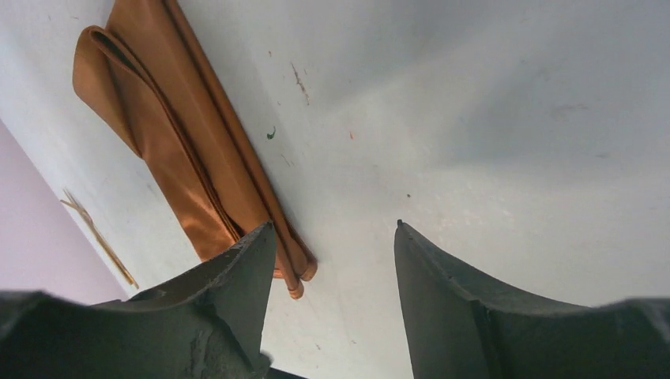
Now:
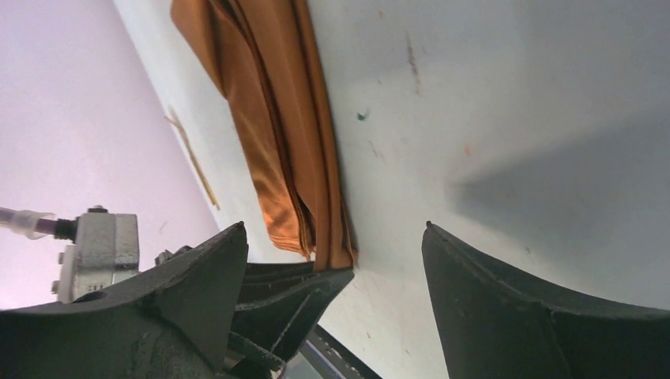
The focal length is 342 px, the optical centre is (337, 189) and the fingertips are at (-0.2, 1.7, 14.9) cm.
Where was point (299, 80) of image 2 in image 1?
[214, 117]
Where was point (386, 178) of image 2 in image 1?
[301, 181]
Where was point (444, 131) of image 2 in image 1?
[332, 127]
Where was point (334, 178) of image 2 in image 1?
[270, 196]
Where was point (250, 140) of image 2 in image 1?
[174, 188]
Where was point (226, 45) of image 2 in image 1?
[132, 105]
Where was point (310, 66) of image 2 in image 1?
[220, 104]
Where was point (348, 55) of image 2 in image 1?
[250, 89]
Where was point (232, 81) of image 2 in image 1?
[145, 137]
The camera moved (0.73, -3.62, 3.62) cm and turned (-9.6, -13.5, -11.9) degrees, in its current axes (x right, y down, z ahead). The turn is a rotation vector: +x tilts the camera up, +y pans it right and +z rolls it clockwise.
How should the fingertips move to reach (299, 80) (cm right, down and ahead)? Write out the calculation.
In image 1: (214, 117)
Lens distortion: small
Without the rotation = (214, 117) rotated by (9.6, 13.5, 11.9) degrees = (318, 44)
Parallax in y = 44 - 80 = -36 px
Pixels from centre = 44 - 189 = -145 px
Depth = (focal length * move down - pixels from centre * move ahead) / parallax = (342 * (-3.62) - (-145) * 3.62) / (-36) = (-1238.04 - (-524.9)) / (-36) = -713.14 / (-36) = 19.8 cm
Right of the camera = (x - centre x) * depth / focal length = (299 - 337) * 19.8 / 342 = -2.2 cm
Down from the camera = (y - centre y) * depth / focal length = (80 - 189) * 19.8 / 342 = -6.3 cm
Offset = (right, down, depth) - fingertips = (-2.2, -6.3, 19.8) - (-0.2, 1.7, 14.9) = (-2.0, -8.0, 4.9) cm
Would the fingertips close on that exact spot? no
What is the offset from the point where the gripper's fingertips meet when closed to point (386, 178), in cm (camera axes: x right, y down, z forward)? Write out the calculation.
In image 1: (301, 181)
Lens distortion: small
Without the rotation = (301, 181) rotated by (9.6, 13.5, 11.9) degrees = (390, 124)
Parallax in y = 124 - 178 = -54 px
Pixels from centre = 124 - 189 = -65 px
Depth = (focal length * move down - pixels from centre * move ahead) / parallax = (342 * (-3.62) - (-65) * 3.62) / (-54) = (-1238.04 - (-235.3)) / (-54) = -1002.74 / (-54) = 18.6 cm
Right of the camera = (x - centre x) * depth / focal length = (386 - 337) * 18.6 / 342 = 2.7 cm
Down from the camera = (y - centre y) * depth / focal length = (178 - 189) * 18.6 / 342 = -0.6 cm
Offset = (right, down, depth) - fingertips = (2.7, -0.6, 18.6) - (-0.2, 1.7, 14.9) = (2.9, -2.3, 3.7) cm
Would the fingertips close on that exact spot? no
